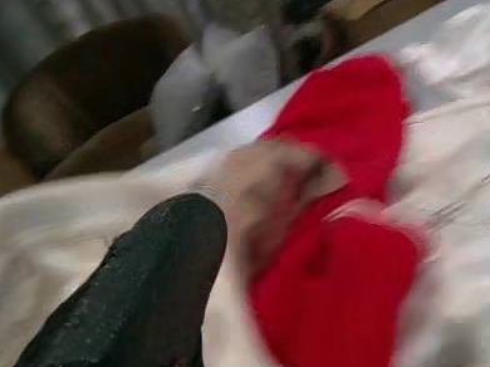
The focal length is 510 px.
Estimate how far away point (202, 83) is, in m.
1.23
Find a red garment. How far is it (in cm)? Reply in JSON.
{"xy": [327, 298], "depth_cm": 15.4}
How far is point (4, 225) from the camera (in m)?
0.17
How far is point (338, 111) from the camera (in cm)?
38.0
